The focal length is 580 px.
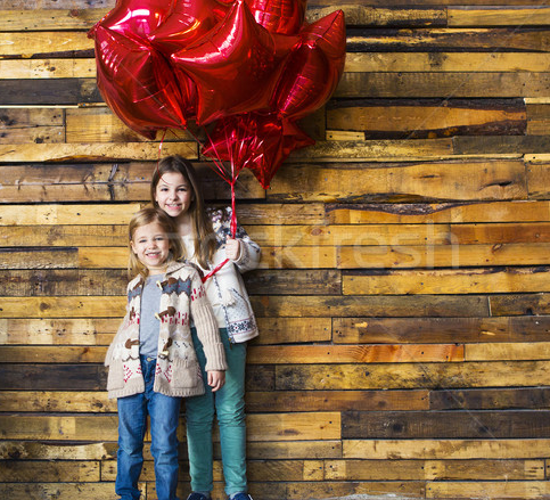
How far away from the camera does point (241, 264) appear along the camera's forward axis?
2.38m

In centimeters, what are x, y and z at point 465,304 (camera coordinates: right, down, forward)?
(85, 25, 255)

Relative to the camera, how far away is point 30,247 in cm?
266

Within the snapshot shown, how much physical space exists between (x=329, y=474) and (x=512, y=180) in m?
1.55

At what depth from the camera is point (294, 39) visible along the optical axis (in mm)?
1994

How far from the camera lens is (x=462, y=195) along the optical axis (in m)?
2.57

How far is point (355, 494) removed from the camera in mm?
2516

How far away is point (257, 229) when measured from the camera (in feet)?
8.43

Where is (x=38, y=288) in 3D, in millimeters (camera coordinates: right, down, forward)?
(-1067, 174, 2648)

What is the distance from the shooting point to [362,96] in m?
2.60

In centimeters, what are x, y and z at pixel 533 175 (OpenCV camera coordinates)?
(118, -34, 256)

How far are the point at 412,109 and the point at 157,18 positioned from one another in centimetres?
120

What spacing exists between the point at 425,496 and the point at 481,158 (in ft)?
5.00

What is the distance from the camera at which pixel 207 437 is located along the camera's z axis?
2431 millimetres

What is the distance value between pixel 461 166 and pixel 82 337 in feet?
6.14

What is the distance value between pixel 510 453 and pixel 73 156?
2361 millimetres

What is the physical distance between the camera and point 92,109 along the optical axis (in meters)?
2.66

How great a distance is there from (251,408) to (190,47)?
1.53m
